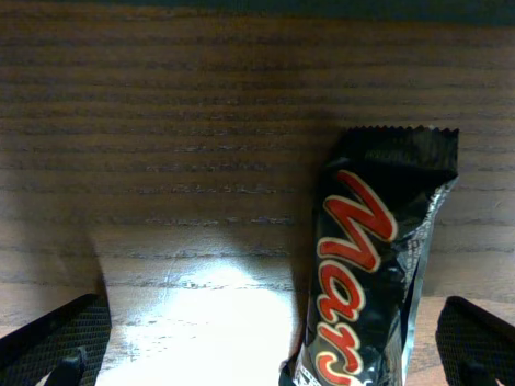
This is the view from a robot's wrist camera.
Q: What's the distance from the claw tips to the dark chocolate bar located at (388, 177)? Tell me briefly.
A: Around 0.050 m, I'd say.
